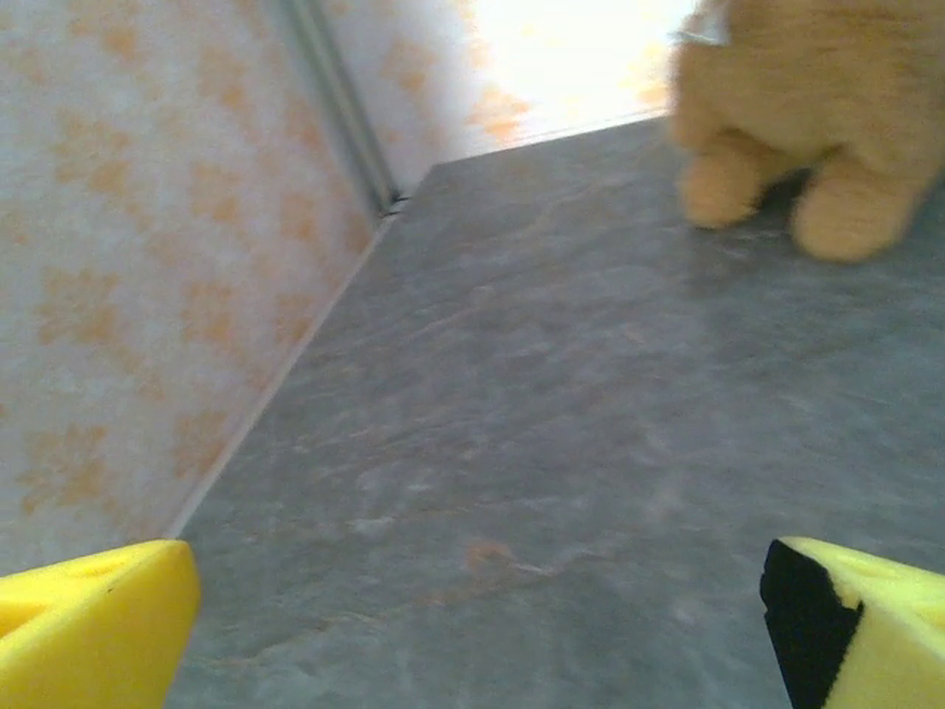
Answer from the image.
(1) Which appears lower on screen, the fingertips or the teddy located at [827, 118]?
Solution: The fingertips are lower in the photo.
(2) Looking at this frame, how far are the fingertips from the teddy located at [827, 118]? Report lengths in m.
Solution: Around 0.280 m, I'd say.
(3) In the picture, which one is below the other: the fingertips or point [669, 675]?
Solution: Point [669, 675] appears below the fingertips in the picture.
